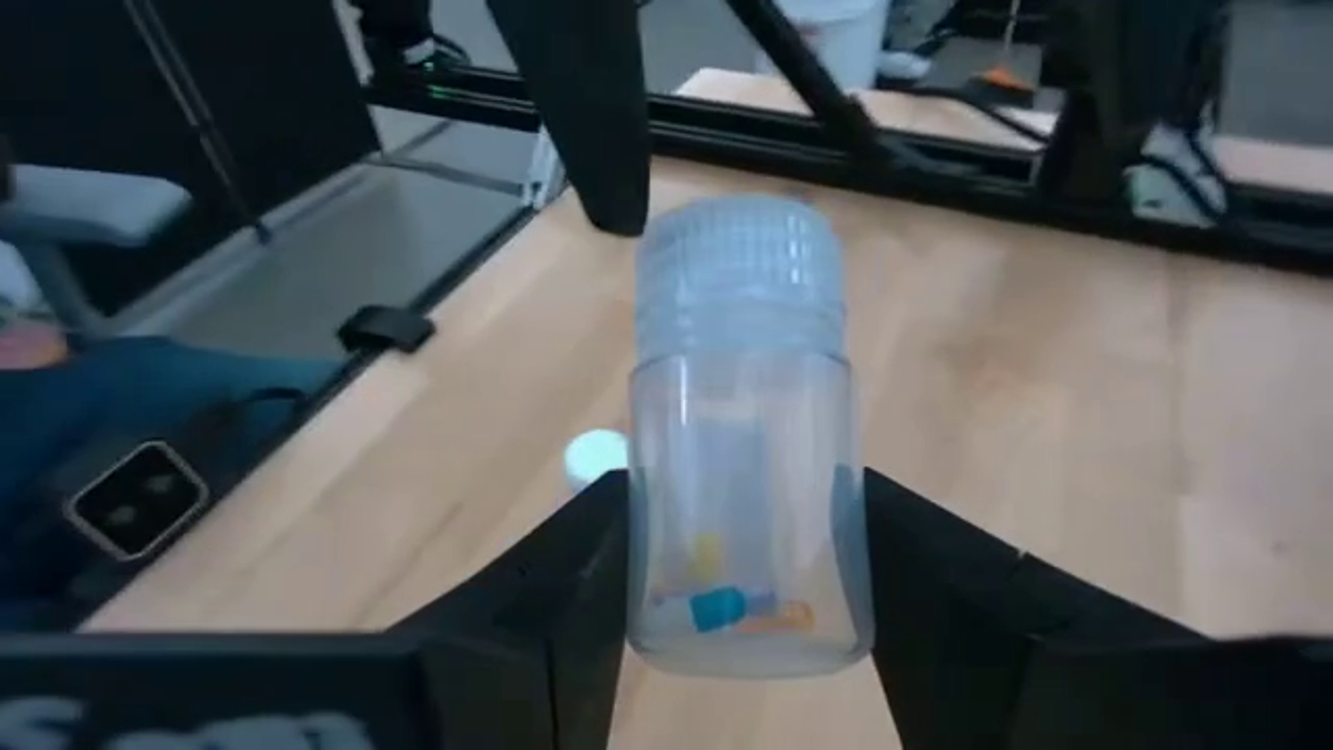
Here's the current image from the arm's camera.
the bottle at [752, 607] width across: 3 cm.
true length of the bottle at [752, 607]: 7 cm.
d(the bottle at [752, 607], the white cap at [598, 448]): 19 cm.
